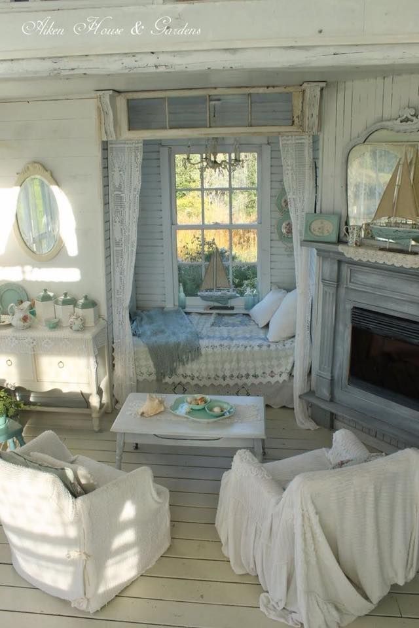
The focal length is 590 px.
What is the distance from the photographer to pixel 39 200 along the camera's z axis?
5246mm

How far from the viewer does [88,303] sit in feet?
17.1

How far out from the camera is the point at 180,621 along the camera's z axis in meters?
3.13

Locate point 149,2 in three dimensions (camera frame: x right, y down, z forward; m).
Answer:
(-0.32, -1.67, 3.16)

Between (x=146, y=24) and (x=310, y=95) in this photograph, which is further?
(x=310, y=95)

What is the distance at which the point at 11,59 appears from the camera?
11.0 feet

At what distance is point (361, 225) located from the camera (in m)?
4.54

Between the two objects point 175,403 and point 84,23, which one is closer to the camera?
point 84,23

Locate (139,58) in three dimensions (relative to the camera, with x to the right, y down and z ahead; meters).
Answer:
(-0.39, -1.41, 3.25)

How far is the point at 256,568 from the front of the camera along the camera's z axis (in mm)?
3344

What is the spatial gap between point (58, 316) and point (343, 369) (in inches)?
99.3

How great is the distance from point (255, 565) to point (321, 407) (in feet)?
6.48

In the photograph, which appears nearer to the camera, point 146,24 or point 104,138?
point 146,24

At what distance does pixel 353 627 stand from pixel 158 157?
4.58 metres

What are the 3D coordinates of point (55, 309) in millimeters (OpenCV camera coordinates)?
(-1383, -44, 5297)

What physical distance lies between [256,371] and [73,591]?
274 centimetres

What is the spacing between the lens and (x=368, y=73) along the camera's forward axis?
162 inches

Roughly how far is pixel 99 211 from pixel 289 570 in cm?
334

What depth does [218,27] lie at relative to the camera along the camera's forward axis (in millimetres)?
3135

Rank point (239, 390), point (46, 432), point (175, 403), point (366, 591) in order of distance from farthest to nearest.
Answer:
point (239, 390) > point (175, 403) > point (46, 432) > point (366, 591)

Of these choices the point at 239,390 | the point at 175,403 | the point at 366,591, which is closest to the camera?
the point at 366,591

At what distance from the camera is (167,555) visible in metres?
3.62

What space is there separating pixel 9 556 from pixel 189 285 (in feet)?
11.5
